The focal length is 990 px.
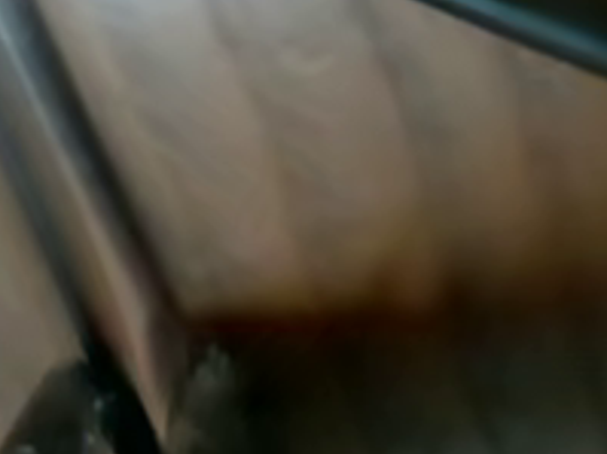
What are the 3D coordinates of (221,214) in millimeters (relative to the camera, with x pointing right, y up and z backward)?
(-7, 1, -84)

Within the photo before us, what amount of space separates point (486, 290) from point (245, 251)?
0.067ft

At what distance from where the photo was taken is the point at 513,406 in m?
0.08

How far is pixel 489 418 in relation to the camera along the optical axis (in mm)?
84

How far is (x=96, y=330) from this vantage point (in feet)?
0.34

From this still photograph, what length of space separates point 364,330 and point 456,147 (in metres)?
0.02

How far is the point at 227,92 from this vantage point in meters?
0.08

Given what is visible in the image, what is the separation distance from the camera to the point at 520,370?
0.08m

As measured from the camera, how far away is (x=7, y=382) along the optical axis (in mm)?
117

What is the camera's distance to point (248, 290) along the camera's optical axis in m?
0.09

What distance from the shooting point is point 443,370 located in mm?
83

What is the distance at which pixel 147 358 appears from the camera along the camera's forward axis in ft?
0.33

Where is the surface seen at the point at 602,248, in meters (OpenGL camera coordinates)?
(0.019, -0.001, -0.070)

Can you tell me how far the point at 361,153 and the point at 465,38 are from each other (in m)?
0.01

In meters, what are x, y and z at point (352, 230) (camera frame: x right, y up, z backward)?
(0.003, 0.000, -0.079)

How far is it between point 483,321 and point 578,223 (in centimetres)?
1.2
